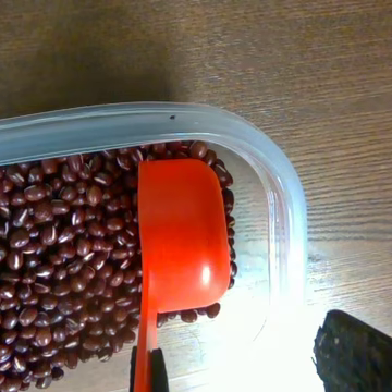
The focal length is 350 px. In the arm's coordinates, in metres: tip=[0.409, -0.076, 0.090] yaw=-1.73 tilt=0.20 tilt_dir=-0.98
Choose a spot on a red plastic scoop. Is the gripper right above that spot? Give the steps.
Red plastic scoop: pixel (183, 235)
Where the gripper would land: (135, 242)
Offset right in the picture ≈ 0.014 m
Offset up in the picture ≈ 0.011 m
Picture right, in the arm's axes = (cos(yaw), sin(yaw)) = (cos(-1.73), sin(-1.73)) = (-0.159, -0.987)
Picture up, in the arm's axes = (-sin(yaw), cos(yaw)) = (0.987, -0.159)
Move = offset right · picture right + offset up · picture up = 0.014 · (-0.159, -0.987) + 0.011 · (0.987, -0.159) = (0.009, -0.016) m
Goal = tip + move = (0.409, -0.076) + (0.009, -0.016) = (0.418, -0.092) m
Length of the move = √(0.009² + (-0.016)²) = 0.018 m
Lined up (within 0.02 m)? 0.018 < 0.02, so yes
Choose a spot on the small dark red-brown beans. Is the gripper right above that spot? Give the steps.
Small dark red-brown beans: pixel (15, 251)
Where the gripper would land: (135, 242)
Offset right in the picture ≈ -0.045 m
Offset up in the picture ≈ 0.003 m
Picture right, in the arm's axes = (cos(yaw), sin(yaw)) = (cos(-1.73), sin(-1.73)) = (-0.159, -0.987)
Picture up, in the arm's axes = (-sin(yaw), cos(yaw)) = (0.987, -0.159)
Move = offset right · picture right + offset up · picture up = -0.045 · (-0.159, -0.987) + 0.003 · (0.987, -0.159) = (0.010, 0.044) m
Goal = tip + move = (0.409, -0.076) + (0.010, 0.044) = (0.419, -0.032) m
Length of the move = √(0.010² + 0.044²) = 0.045 m
Lined up (within 0.02 m)? 0.045 ≥ 0.02, so no
